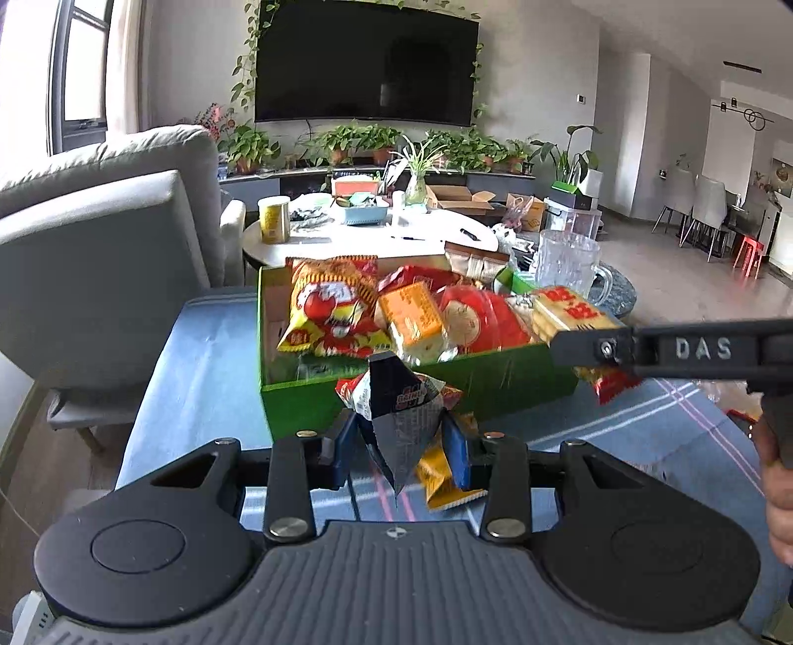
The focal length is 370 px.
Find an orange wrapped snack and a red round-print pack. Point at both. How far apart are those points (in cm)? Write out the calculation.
Orange wrapped snack: at (411, 315), depth ~ 30.5 cm
Red round-print pack: at (476, 318), depth ~ 33.5 cm
Gap across the image ~ 6.1 cm
Depth gap = 33.5 - 30.5 = 3.0 cm
Distance = sqrt(gap across the image**2 + depth gap**2) = sqrt(6.1**2 + 3.0**2) = 6.8 cm
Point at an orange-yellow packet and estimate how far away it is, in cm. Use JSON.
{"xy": [438, 477], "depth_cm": 23.3}
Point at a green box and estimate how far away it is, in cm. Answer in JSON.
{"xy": [307, 402], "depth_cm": 23.6}
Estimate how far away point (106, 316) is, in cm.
51.3
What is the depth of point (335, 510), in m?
0.22
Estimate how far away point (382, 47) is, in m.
2.04
